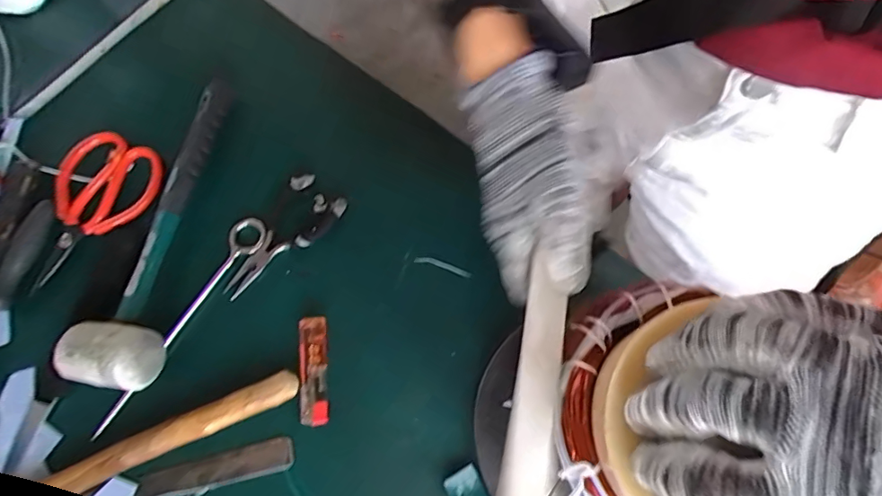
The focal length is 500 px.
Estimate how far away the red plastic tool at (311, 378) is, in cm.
42.3
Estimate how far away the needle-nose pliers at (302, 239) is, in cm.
45.7
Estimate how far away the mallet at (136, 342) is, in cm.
44.4
